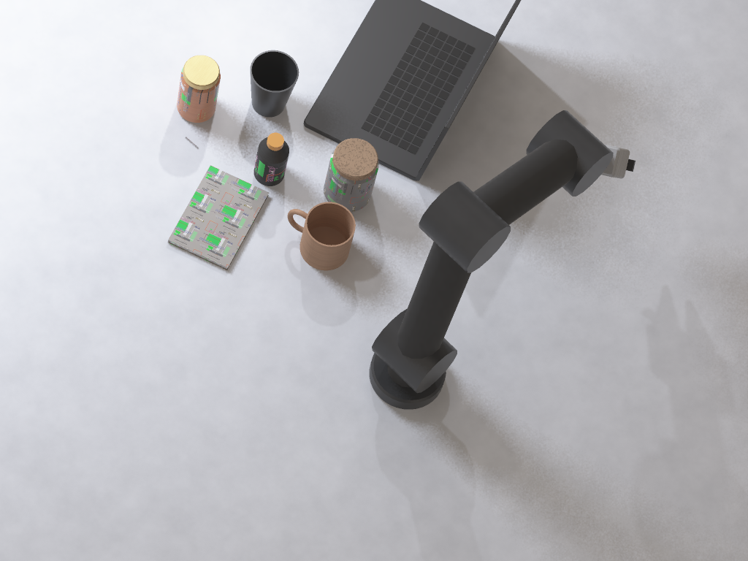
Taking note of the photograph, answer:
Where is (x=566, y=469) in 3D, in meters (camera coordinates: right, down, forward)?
(0.338, 0.332, 5.332)

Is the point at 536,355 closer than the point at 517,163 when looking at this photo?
No

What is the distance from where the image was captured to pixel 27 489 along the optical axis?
17.016 ft

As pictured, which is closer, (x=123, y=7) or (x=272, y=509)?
(x=272, y=509)

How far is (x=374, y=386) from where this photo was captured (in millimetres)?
5340

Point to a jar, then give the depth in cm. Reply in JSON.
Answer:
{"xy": [351, 174], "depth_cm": 539.4}

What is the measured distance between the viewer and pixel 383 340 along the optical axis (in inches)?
206.64

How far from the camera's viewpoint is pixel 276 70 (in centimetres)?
555.3

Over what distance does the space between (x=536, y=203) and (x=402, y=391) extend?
47.4 centimetres

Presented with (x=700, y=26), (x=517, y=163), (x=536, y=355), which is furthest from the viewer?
(x=700, y=26)

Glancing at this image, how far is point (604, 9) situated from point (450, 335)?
770mm

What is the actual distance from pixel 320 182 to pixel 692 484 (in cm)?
87.0

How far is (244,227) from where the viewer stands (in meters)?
5.455

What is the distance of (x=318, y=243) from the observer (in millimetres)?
5366

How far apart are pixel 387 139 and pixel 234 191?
0.306 m

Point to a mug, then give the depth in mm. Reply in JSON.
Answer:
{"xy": [325, 234], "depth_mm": 5477}

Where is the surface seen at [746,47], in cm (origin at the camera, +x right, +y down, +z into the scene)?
(70.9, -44.3, 577.8)

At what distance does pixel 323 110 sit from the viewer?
18.318 ft

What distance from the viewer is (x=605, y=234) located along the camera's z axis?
18.228 feet
